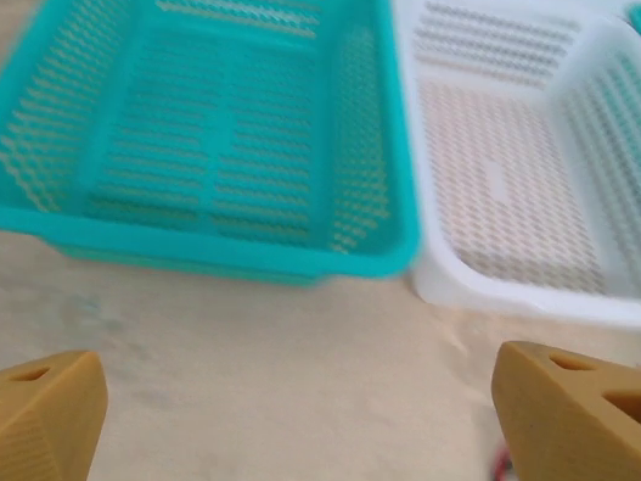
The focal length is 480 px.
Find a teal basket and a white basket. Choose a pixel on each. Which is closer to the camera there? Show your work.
Teal basket: at (194, 110), depth ≈ 42.7 cm
White basket: at (547, 116), depth ≈ 52.1 cm
Comparison: 42.7 < 52.1
Answer: teal basket
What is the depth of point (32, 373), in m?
0.081
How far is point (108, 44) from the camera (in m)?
0.411
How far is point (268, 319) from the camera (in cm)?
33.7
